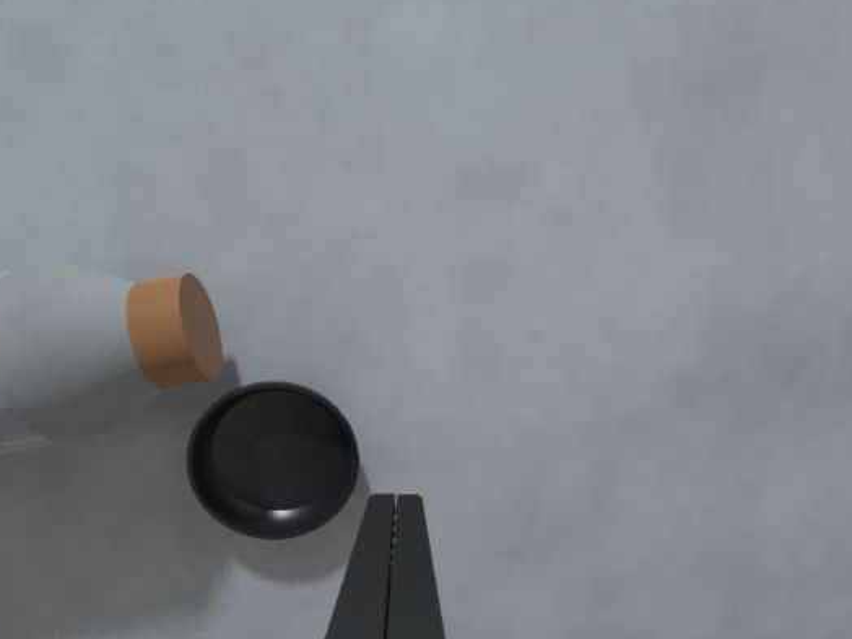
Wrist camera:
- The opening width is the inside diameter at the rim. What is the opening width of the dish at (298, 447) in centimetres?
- 5.1 centimetres
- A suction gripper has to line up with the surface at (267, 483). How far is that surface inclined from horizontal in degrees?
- 0°
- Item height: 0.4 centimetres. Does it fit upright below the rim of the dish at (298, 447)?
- Yes
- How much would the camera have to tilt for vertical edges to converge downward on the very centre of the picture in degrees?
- 12°
